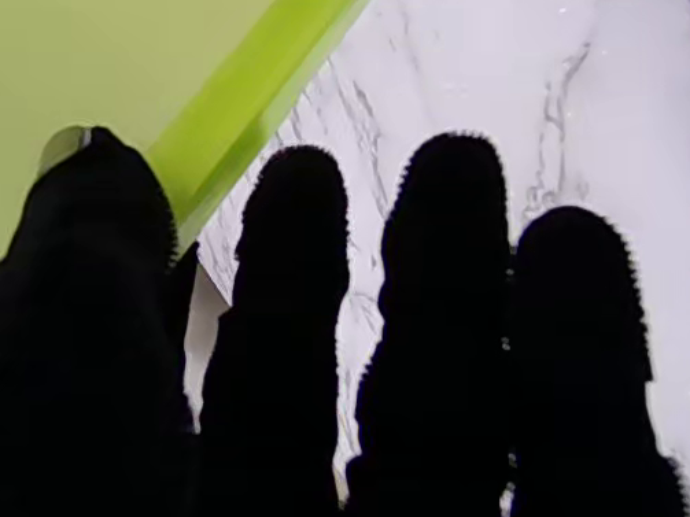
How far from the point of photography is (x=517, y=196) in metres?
0.241

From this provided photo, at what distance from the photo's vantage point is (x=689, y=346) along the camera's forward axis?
0.665 ft

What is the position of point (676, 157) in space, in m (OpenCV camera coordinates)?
(0.074, -0.024, 0.184)

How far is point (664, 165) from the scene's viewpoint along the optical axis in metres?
0.188

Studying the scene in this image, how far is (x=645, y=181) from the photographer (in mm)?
194

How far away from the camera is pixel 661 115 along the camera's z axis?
183 millimetres

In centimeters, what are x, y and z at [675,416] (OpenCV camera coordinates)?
(8.6, 4.2, 21.7)

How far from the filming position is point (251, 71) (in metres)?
0.139

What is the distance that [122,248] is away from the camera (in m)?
0.085

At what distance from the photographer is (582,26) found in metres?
0.192

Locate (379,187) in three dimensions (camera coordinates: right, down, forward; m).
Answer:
(0.013, -0.030, 0.320)

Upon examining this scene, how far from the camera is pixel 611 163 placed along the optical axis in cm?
20.2

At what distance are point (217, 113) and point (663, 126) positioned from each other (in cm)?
10.7
